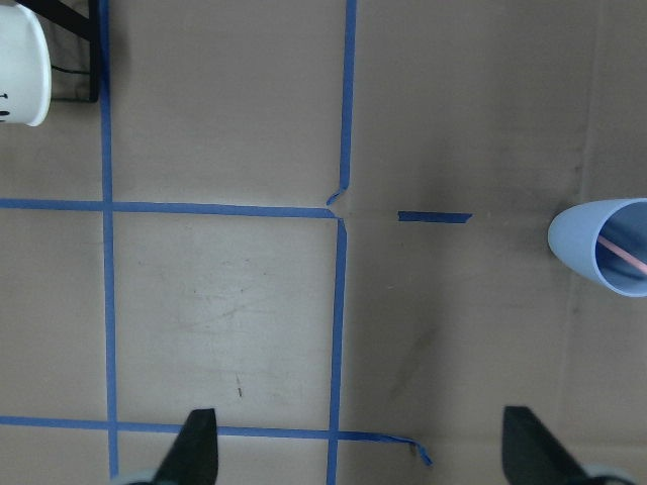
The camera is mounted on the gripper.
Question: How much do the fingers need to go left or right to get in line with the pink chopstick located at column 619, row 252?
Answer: 0.259 m right

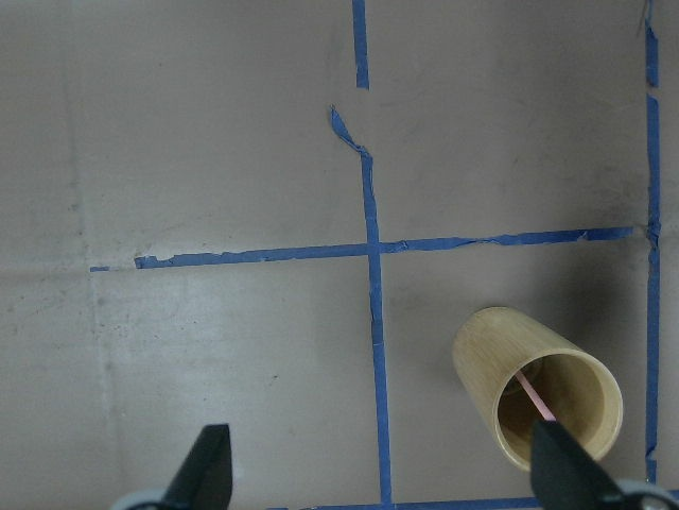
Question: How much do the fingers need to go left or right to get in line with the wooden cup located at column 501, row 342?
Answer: 0.099 m right

